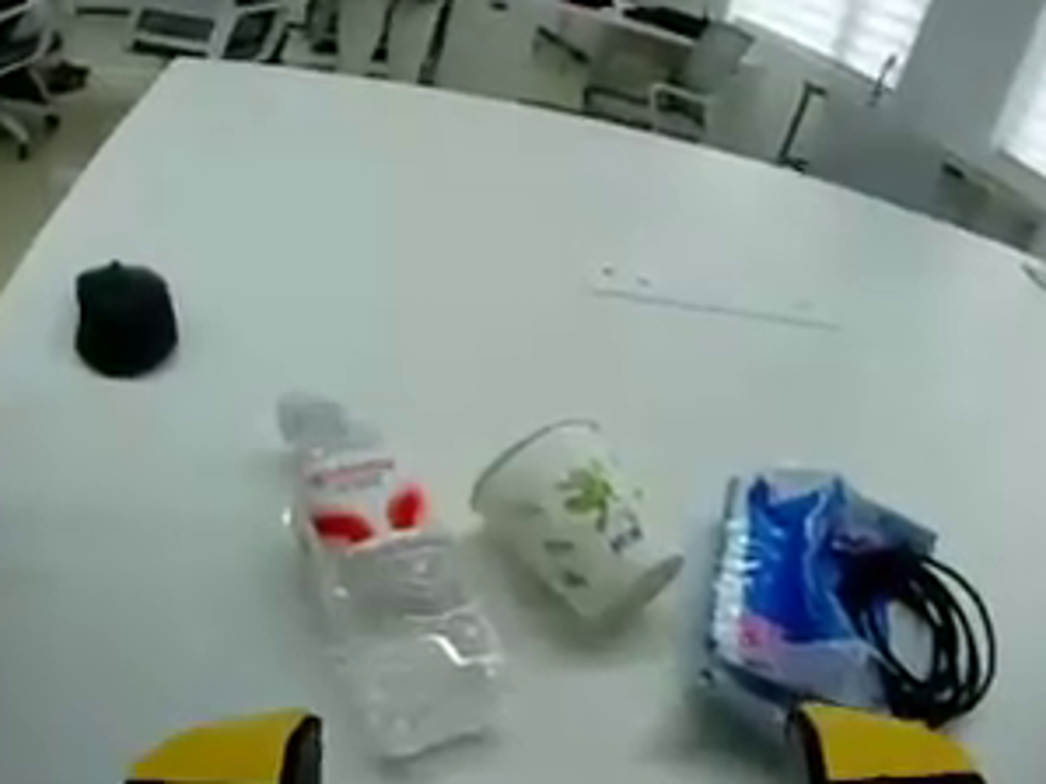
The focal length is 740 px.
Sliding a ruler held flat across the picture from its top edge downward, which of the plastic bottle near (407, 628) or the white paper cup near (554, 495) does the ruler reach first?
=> The white paper cup.
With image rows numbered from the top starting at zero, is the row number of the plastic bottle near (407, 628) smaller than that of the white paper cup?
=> No.
